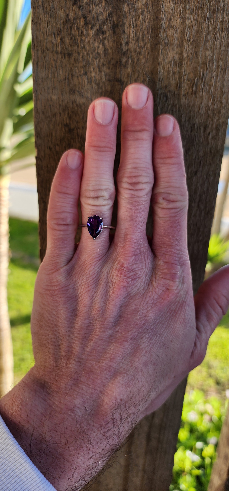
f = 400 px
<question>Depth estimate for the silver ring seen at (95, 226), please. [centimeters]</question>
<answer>The camera is 23.6 cm from the silver ring seen at (95, 226).</answer>
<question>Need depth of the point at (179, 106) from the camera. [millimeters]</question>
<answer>Estimated at 227 mm.</answer>
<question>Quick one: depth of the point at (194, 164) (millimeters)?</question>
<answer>Looks like 242 mm.</answer>
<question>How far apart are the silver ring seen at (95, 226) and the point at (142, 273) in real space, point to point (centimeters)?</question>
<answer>Best guess: 4.1 cm.</answer>
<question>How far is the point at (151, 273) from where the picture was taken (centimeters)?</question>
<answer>Looks like 24.3 cm.</answer>
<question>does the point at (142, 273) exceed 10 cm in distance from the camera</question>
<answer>Yes.</answer>
